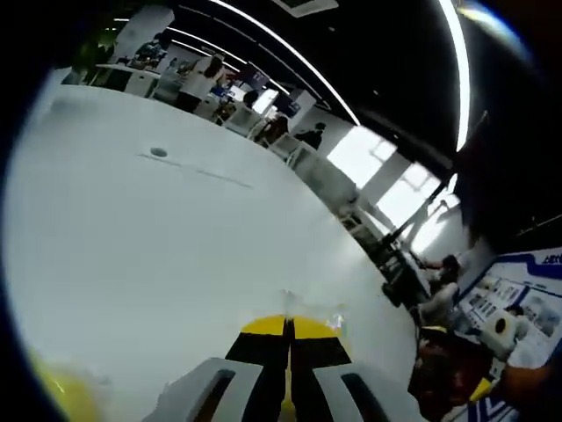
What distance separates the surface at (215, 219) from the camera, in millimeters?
265mm
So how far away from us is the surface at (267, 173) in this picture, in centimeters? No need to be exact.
62cm
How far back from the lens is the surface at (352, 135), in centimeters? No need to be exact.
478cm
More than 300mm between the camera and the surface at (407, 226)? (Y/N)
Y
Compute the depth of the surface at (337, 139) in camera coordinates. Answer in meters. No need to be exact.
5.02m
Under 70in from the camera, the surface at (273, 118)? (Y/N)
N
